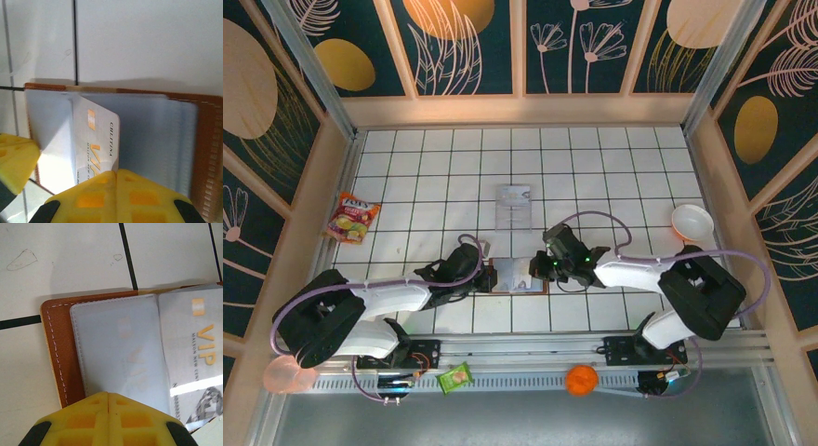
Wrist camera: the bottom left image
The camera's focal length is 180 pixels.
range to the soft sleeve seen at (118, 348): 10.1 centimetres
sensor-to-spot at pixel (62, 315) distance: 9.2 centimetres
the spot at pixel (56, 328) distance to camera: 9.0 centimetres
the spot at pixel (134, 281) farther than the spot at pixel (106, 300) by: 2.1 centimetres
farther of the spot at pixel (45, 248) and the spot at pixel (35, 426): the spot at pixel (45, 248)
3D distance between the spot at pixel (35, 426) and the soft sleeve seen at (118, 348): 5.5 centimetres
